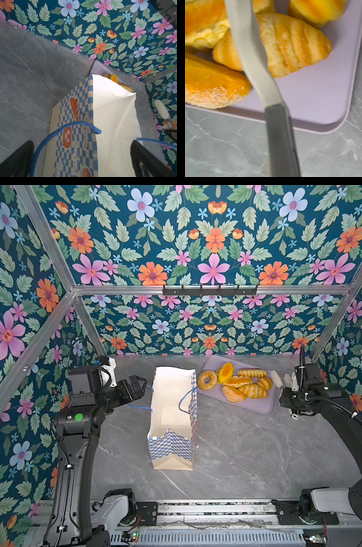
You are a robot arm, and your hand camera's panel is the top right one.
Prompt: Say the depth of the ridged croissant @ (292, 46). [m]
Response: ~0.242 metres.

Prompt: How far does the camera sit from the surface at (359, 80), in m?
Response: ~0.252 metres.

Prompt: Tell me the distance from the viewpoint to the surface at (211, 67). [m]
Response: ~0.282 metres.

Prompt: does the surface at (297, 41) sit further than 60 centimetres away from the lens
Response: No.

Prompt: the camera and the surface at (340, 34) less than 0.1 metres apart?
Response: No.

